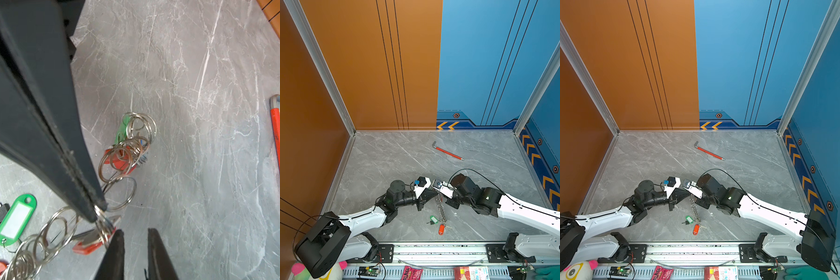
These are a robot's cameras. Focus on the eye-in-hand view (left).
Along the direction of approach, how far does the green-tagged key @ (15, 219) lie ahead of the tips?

approx. 3.0in

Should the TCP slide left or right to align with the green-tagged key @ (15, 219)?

left

